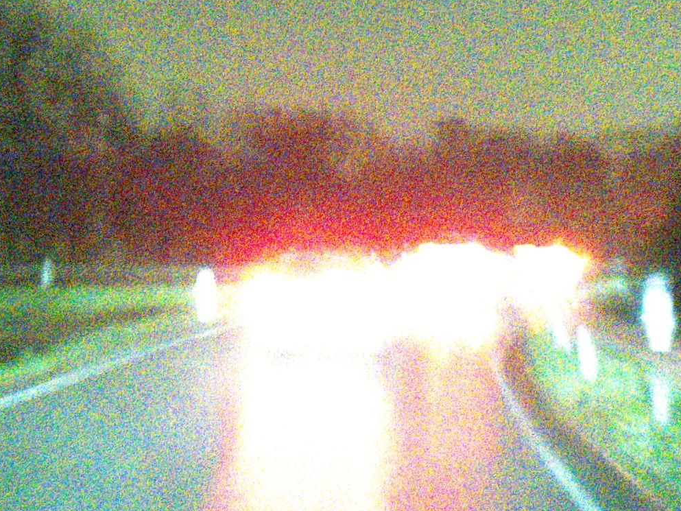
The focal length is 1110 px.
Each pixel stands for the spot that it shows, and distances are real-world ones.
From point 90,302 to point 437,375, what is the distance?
70.3 ft

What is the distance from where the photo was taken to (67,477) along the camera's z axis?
741 cm

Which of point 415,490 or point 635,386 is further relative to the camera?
point 635,386

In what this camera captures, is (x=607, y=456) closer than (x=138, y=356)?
Yes

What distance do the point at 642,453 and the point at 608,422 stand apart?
4.56ft

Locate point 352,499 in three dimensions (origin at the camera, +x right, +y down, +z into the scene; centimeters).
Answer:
(7, 147, 700)

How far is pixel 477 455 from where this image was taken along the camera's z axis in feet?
27.9

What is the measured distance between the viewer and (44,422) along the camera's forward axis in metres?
9.72

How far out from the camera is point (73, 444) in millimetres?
8761

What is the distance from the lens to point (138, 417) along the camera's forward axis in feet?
33.2

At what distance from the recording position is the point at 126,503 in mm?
6686

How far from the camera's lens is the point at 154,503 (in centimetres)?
686

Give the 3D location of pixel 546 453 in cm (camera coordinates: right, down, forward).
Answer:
(162, 149, 877)

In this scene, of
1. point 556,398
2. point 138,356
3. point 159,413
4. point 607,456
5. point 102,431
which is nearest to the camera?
point 607,456

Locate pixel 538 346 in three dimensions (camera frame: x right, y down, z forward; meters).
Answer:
(3.14, 1.36, 17.59)

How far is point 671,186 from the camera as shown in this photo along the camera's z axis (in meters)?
25.9

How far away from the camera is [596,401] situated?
11.1m

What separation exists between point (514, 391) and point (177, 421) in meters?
4.38

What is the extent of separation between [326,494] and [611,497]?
74.0 inches

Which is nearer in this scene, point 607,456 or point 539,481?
point 539,481

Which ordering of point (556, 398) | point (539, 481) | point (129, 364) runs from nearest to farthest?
point (539, 481), point (556, 398), point (129, 364)

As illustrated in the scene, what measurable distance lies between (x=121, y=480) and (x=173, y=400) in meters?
3.75

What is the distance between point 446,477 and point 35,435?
352 cm
